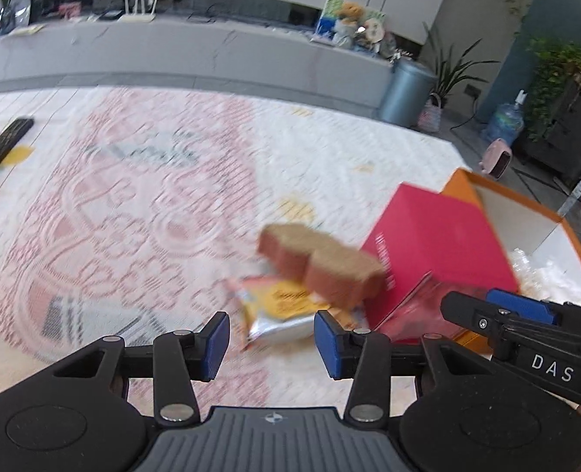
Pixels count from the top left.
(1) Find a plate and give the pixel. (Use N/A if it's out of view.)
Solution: N/A
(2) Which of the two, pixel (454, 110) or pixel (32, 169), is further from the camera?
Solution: Pixel (454, 110).
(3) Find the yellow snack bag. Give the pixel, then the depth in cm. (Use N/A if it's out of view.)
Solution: (280, 309), 26.9 centimetres
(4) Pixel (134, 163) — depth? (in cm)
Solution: 39.6 centimetres.
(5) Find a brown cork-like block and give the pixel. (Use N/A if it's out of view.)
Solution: (319, 262)
